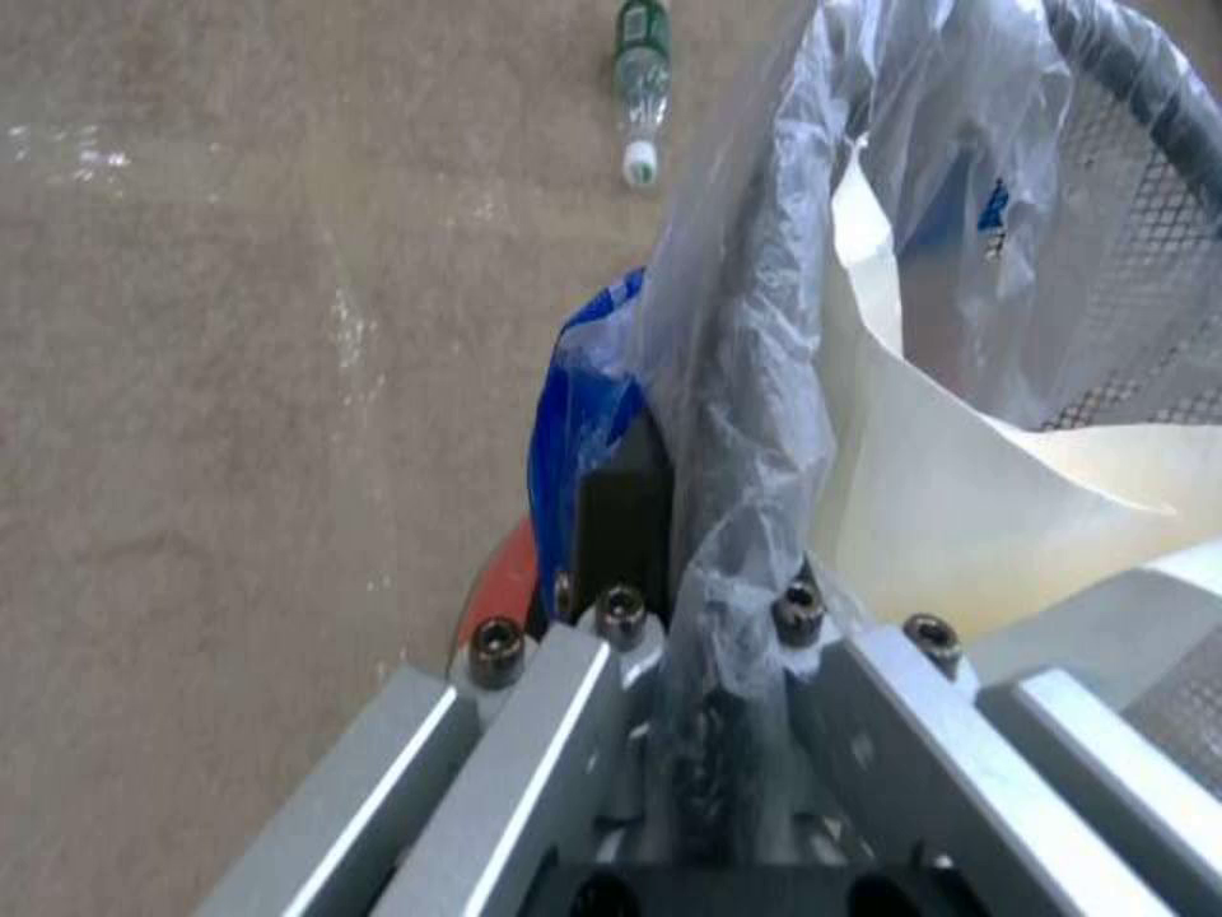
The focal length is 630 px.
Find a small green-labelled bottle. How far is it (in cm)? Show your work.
Location: (634, 78)
Edge pixels: (618, 94), (667, 94)
Span in pixels = 667 - 618 = 49 px
Actual span ≈ 5.1 cm
Distance = focal length * actual span / span in pixels = 630 * 5.1 / 49 = 65.6 cm
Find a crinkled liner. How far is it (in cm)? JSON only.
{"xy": [956, 87], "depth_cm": 13.4}
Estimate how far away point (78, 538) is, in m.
0.364
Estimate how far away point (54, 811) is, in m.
0.325
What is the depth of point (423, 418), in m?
0.472
